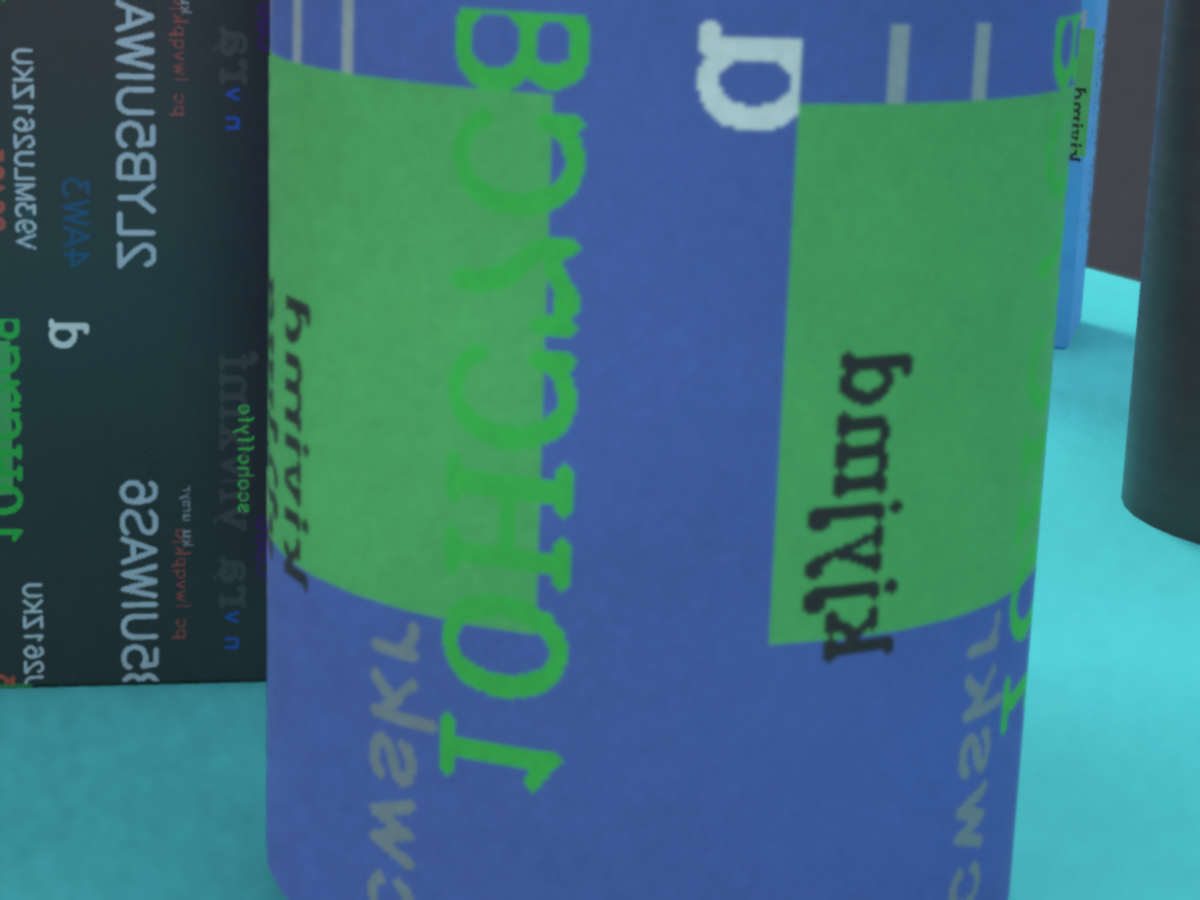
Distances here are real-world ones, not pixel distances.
1. What is the distance between pixel (696, 821) and pixel (386, 150), measured point to point? Roughly is fine. Reply in plain English.
The distance is about 61 mm.
2. Estimate how far from the lens pixel (386, 150) is. Roughly is fine. Reply in plain English.
Maybe 205 mm.
3. Which lies at the greater depth: pixel (915, 397) or pixel (1073, 678)? Reply in plain English.
The more distant is pixel (1073, 678).
4. Camera-to-pixel (766, 657) range? Roughly is fine. Reply in plain English.
Approximately 208 mm.
5. What depth does the camera see pixel (641, 834) at? Roughly is fine. Reply in plain English.
210 mm from the camera.
6. What's the z-distance of pixel (696, 821) from the camera? Roughly is fine. Reply in plain English.
About 210 mm from the camera.
7. Does pixel (857, 101) sit beyond the 83 mm mark from the camera? (yes/no)
Yes.
